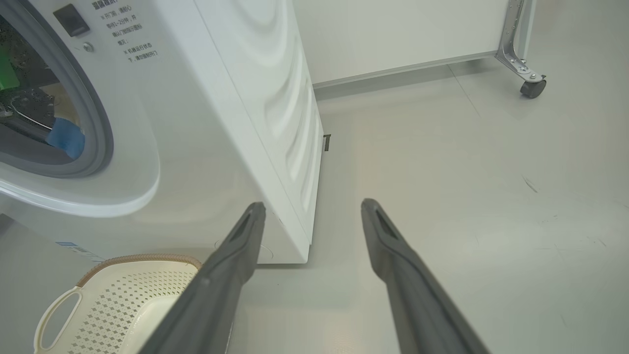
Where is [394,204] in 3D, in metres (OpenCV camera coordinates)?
(0.182, 0.063, 0.547)

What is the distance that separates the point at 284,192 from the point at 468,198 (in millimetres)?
399

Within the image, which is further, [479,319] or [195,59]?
[479,319]

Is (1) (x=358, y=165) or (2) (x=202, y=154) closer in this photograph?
(2) (x=202, y=154)

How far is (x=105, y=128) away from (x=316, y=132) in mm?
452

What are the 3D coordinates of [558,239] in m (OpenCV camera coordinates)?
(0.433, 0.111, 0.414)

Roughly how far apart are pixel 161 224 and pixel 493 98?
0.91 m

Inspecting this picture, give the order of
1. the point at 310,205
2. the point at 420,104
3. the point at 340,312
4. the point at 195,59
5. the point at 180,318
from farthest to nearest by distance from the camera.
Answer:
1. the point at 420,104
2. the point at 310,205
3. the point at 340,312
4. the point at 195,59
5. the point at 180,318

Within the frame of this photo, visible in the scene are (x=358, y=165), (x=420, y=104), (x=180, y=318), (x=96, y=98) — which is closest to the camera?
(x=180, y=318)

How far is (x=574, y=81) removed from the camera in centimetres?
67.7

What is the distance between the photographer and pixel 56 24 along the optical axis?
197 millimetres

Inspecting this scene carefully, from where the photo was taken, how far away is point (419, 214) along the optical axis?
0.52 m

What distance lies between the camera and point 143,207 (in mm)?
370

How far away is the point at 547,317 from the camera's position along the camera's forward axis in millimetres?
346

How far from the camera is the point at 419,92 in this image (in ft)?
2.72

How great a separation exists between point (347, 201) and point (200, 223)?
0.33 m

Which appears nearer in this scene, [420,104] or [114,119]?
[114,119]

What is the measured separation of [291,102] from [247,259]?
0.40 meters

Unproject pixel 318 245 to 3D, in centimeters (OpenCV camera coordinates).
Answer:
(1.1, 14.7, 52.1)

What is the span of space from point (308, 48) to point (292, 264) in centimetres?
66.1

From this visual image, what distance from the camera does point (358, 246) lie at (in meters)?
0.50

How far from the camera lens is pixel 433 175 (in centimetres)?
58.0

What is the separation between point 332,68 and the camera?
0.83m
